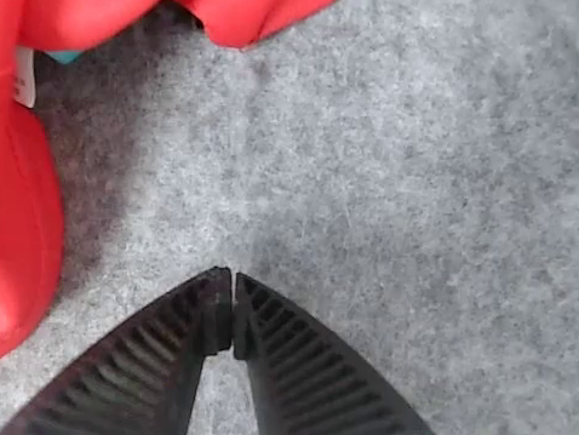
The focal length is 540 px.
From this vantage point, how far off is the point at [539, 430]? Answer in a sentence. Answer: It's about 13.3 centimeters away.
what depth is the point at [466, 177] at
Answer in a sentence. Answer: The point at [466, 177] sits about 13.8 centimeters away.
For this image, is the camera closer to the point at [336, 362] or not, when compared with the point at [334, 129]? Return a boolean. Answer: True
